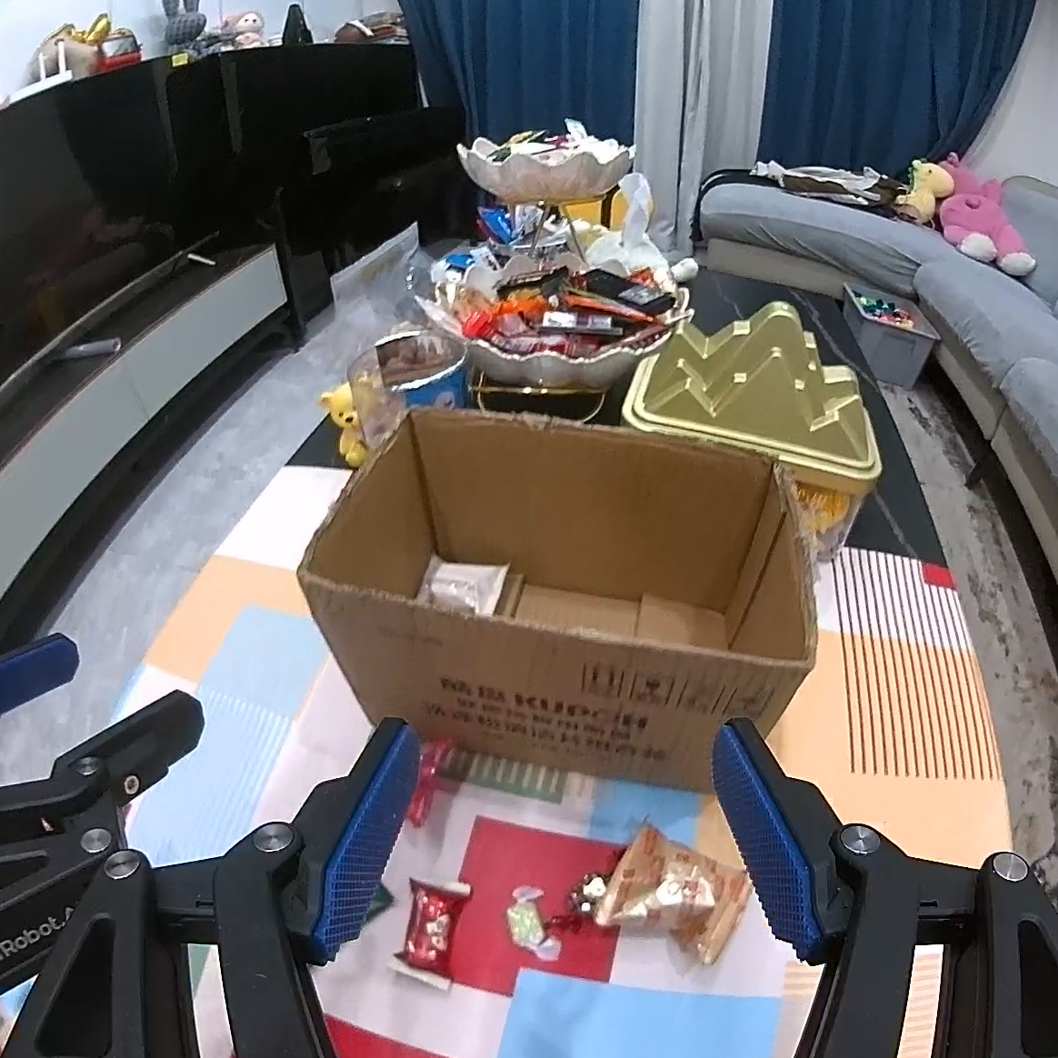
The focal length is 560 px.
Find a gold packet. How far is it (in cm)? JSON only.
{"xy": [672, 891], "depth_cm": 24.9}
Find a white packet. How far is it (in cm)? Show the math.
Position in the image: (464, 586)
Edge pixels: (426, 576), (502, 593)
Apparent size = √((502 - 426)² + (593 - 576)²) = 78 px
True size ≈ 5.5 cm
Depth = focal length · true size / apparent size = 560 · 5.5 / 78 = 39.5 cm
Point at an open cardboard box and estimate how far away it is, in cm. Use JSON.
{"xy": [558, 686], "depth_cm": 24.8}
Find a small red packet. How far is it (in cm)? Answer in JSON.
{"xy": [433, 932], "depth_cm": 24.9}
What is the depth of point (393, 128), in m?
1.457
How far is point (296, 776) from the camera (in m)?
0.324
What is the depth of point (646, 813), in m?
0.314
